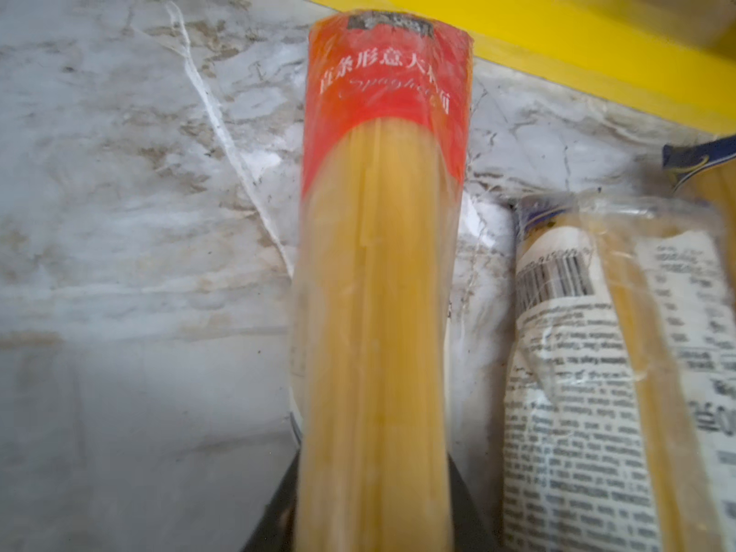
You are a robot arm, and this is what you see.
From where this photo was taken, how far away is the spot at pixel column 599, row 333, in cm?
10.0cm.

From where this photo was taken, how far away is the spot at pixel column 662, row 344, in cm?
9.5cm.

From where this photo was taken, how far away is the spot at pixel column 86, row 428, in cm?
10.2cm.

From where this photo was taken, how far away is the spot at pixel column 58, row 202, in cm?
13.7cm.

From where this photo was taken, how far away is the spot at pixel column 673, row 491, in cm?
7.6cm.

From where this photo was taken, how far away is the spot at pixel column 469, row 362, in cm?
12.5cm.

